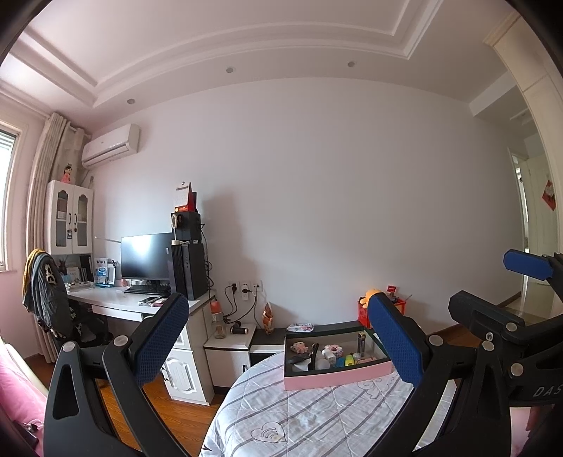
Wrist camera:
Question: How far away from the viewer does point (x=237, y=336) sit (centimeters)? No need to be exact. Say it as you would aloud.
Answer: one hundred thirty-five centimetres

Question: Which of the two, point (x=99, y=301) or point (x=430, y=138), is further from the camera?
Answer: point (x=430, y=138)

Question: Estimate depth: point (x=451, y=244). Give it in centimeters. No need to be exact. Say it as you would aloud.
Answer: one hundred fifty-three centimetres

Question: how far away is point (x=175, y=277) from the camera in this shot
Give it in centimeters. No need to be exact. Say it as you would aloud.
Answer: one hundred twenty-seven centimetres

Question: So how far away from us is point (x=118, y=227) in this picture (centimeters)? No need to be exact. Say it as you would aloud.
Answer: one hundred seventy centimetres

Question: In this picture, how far from the camera is point (x=298, y=203) (centimeters)? No need to be exact. Say it as you would aloud.
Answer: one hundred sixty-three centimetres

